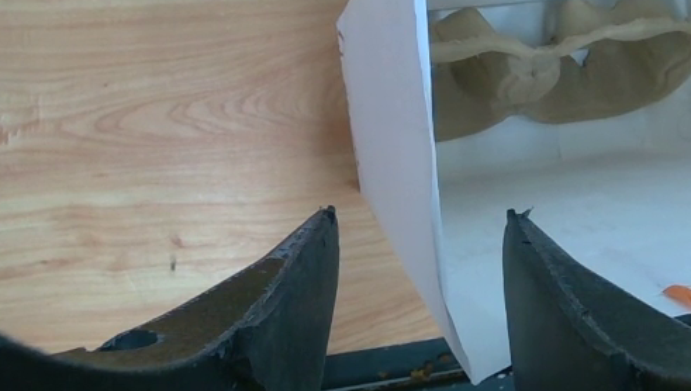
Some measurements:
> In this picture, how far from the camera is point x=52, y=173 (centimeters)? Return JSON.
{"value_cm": 38.7}
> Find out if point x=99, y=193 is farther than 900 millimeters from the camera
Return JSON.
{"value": false}
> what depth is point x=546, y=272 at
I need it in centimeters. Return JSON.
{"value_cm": 9.9}
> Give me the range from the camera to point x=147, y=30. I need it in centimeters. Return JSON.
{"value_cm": 37.8}
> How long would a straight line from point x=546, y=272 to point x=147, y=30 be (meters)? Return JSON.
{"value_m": 0.337}
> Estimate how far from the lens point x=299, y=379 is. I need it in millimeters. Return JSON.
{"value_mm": 101}
